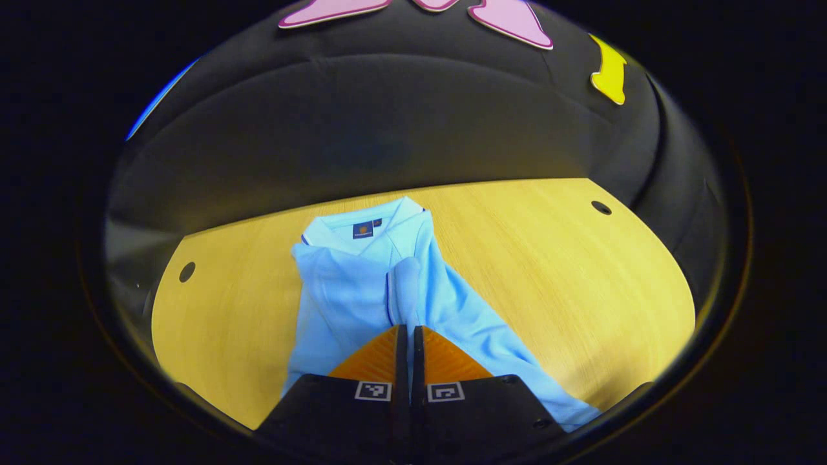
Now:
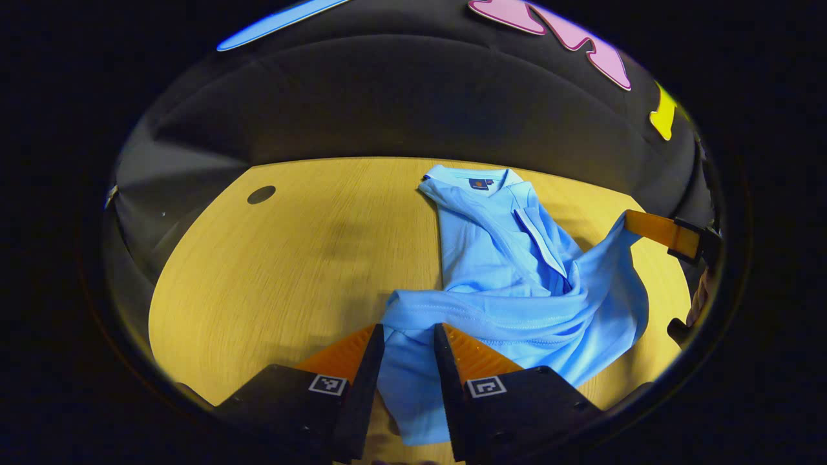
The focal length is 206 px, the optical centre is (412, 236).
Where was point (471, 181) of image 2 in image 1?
[356, 227]
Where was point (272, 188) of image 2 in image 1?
[193, 265]
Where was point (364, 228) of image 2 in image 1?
[245, 310]
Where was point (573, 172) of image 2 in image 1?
[504, 174]
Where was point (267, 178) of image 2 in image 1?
[194, 250]
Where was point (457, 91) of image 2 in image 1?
[304, 126]
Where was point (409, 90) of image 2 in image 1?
[259, 144]
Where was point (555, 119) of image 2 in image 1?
[450, 116]
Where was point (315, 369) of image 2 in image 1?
on the gripper
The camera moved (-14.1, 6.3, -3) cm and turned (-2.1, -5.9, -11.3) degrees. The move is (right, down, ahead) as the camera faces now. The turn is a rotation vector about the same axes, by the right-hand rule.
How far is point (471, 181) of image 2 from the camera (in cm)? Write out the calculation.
Match in image 1: (356, 227)
Lens distortion: too large to triangulate
Estimated depth ~ 31.3 cm
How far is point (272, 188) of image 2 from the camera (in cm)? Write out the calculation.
Match in image 1: (193, 265)
Lens distortion: too large to triangulate
Estimated depth ~ 28.6 cm
